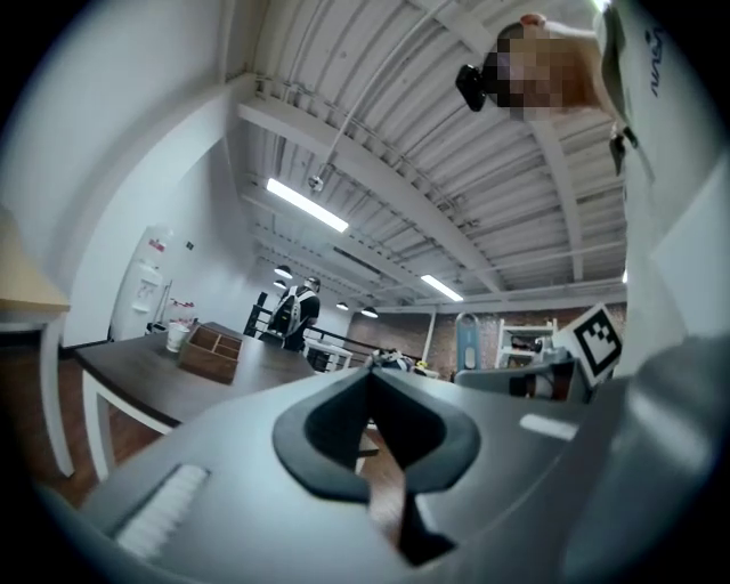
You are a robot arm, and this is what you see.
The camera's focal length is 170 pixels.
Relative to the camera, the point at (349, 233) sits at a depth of 11.3 feet.
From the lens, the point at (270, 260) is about 16.7 feet away.
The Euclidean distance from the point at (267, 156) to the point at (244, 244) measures 9.3 feet.
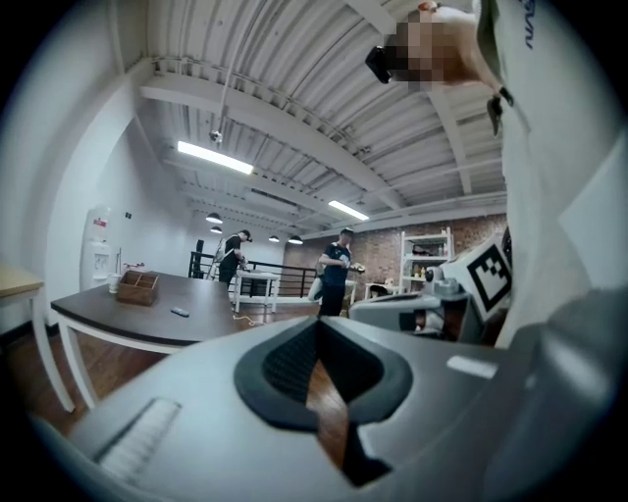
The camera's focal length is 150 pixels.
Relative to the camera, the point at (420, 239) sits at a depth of 9.0 feet.
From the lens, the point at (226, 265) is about 7.1 feet away.
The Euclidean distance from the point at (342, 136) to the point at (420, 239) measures 8.2 feet.
